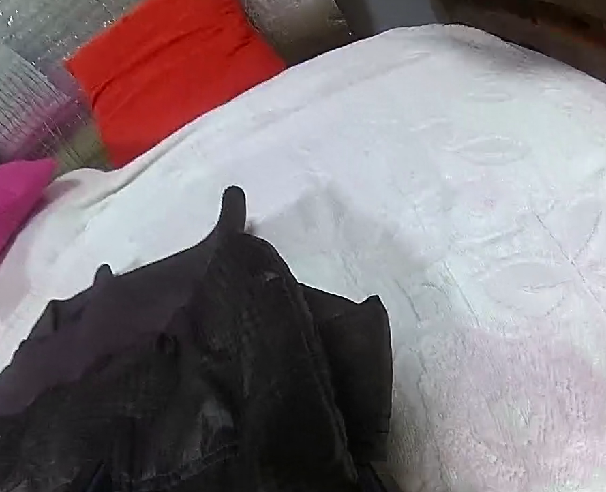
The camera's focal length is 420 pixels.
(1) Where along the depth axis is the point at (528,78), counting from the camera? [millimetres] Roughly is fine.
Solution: It's roughly 368 mm from the lens.
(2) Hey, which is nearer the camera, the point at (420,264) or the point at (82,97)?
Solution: the point at (420,264)
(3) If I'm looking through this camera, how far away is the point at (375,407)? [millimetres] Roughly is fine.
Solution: The camera is 170 mm from the point at (375,407).
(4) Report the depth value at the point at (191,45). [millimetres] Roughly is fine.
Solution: Estimated at 767 mm.
